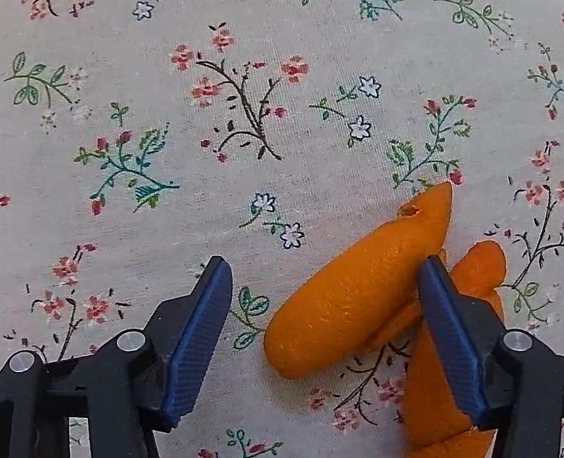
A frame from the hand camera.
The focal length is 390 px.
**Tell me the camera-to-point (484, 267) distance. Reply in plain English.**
It's roughly 12.2 cm from the lens.

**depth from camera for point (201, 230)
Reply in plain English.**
It's roughly 14.0 cm from the lens.

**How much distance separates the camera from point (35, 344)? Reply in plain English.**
About 13.3 cm from the camera.

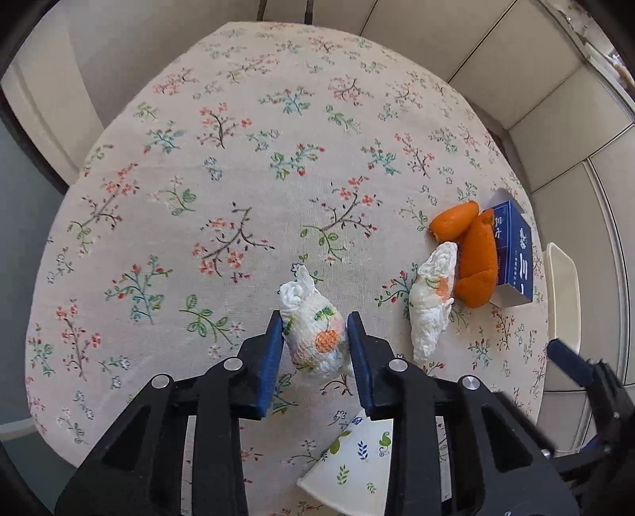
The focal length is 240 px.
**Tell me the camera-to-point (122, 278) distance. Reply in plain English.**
It's roughly 13.4 cm from the lens.

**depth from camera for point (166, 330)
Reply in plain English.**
It's roughly 13.6 cm from the lens.

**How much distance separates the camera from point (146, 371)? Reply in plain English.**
About 12.3 cm from the camera.

